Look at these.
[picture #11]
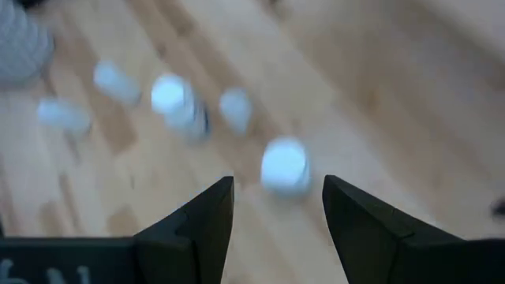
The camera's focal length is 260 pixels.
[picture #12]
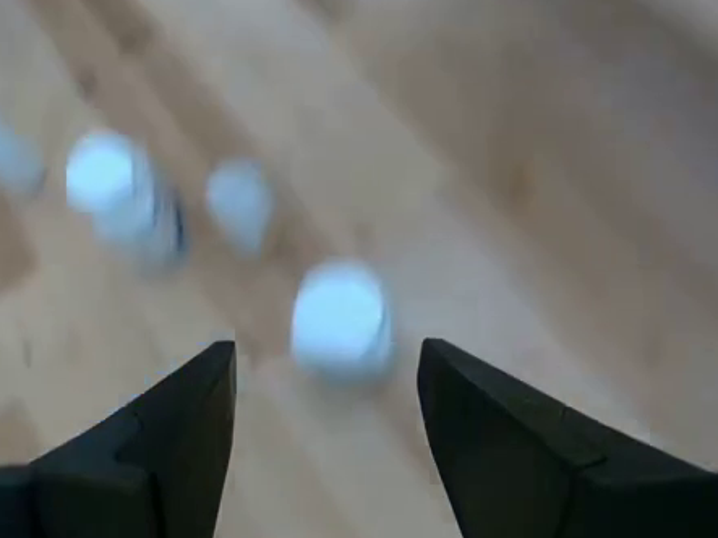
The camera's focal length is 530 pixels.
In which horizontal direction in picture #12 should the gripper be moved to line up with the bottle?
left
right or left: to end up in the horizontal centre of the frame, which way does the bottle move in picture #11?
right
